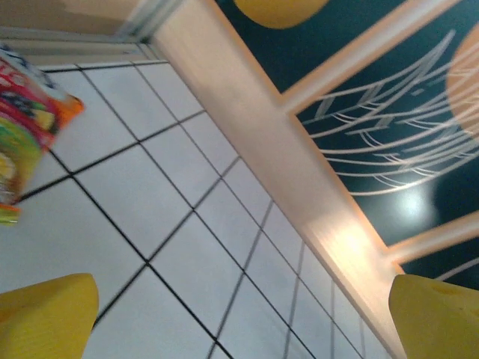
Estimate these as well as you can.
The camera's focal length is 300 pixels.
Looking down the gripper's axis, how far ahead of the tips is the candy bag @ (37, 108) (mm)? Just the number.
Answer:
146
In this picture, the candy bag is left of the gripper or right?
Answer:
left
How should the TCP move vertically in its camera image, up or down, to point straight at the candy bag?
Answer:
up
